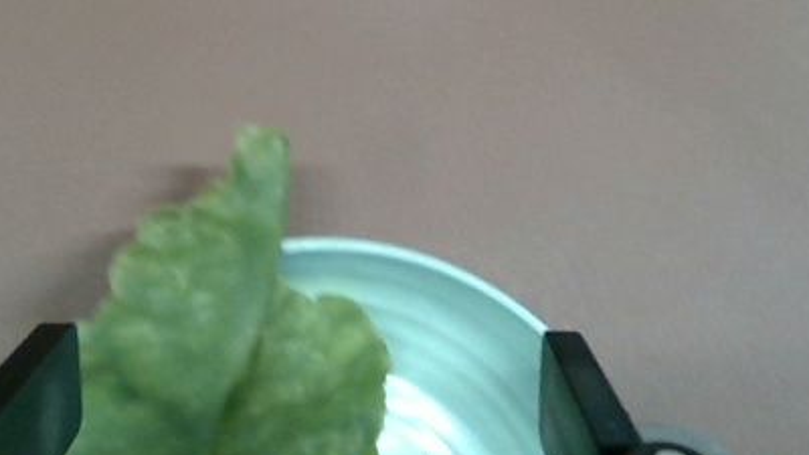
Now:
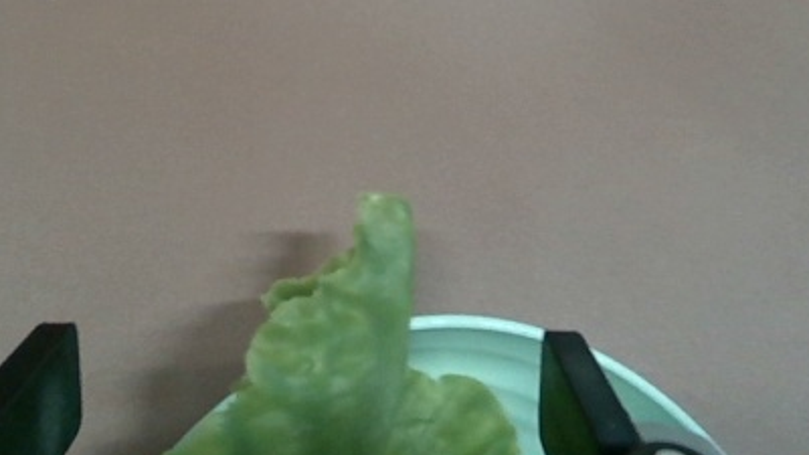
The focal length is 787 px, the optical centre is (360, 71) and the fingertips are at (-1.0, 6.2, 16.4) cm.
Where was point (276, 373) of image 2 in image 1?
[139, 286]
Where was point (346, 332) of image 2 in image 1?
[213, 251]
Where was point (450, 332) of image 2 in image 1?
[330, 256]
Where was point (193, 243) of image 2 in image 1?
[87, 176]
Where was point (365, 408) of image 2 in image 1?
[229, 320]
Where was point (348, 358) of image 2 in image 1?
[214, 275]
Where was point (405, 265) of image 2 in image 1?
[280, 193]
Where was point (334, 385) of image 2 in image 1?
[198, 298]
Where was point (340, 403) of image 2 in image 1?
[204, 314]
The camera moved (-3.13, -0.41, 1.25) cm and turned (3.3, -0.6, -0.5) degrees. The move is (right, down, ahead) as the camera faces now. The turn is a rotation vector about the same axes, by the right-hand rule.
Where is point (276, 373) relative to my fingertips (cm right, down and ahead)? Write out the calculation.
Match in image 1: (139, 286)
Lens distortion: small
Without the rotation = (139, 286) rotated by (-3.3, 0.6, 0.5) degrees = (142, 333)
Disparity in x = 142 - 276 = -134 px
Pixels from centre = 142 - 360 = -218 px
Depth = (focal length * move right - pixels from centre * move ahead) / disparity = (787 * (-3.13) - (-218) * 1.25) / (-134) = (-2463.31 - (-272.5)) / (-134) = -2190.81 / (-134) = 16.3 cm
Right of the camera = (x - centre x) * depth / focal length = (276 - 360) * 16.3 / 787 = -1.7 cm
Down from the camera = (y - centre y) * depth / focal length = (373 - 71) * 16.3 / 787 = 6.3 cm
From the fingertips = (right, down, depth) - fingertips = (-1.7, 6.3, 16.3) - (-1.0, 6.2, 16.4) = (-0.7, 0.1, -0.1) cm
Between the fingers? yes
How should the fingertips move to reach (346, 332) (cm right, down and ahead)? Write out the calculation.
Match in image 1: (213, 251)
Lens distortion: small
Without the rotation = (213, 251) rotated by (-3.3, 0.6, 0.5) degrees = (218, 298)
Disparity in x = 218 - 346 = -128 px
Pixels from centre = 218 - 360 = -142 px
Depth = (focal length * move right - pixels from centre * move ahead) / disparity = (787 * (-3.13) - (-142) * 1.25) / (-128) = (-2463.31 - (-177.5)) / (-128) = -2285.81 / (-128) = 17.9 cm
Right of the camera = (x - centre x) * depth / focal length = (346 - 360) * 17.9 / 787 = -0.3 cm
Down from the camera = (y - centre y) * depth / focal length = (332 - 71) * 17.9 / 787 = 5.9 cm
From the fingertips = (right, down, depth) - fingertips = (-0.3, 5.9, 17.9) - (-1.0, 6.2, 16.4) = (0.7, -0.3, 1.5) cm
Between the fingers? maybe
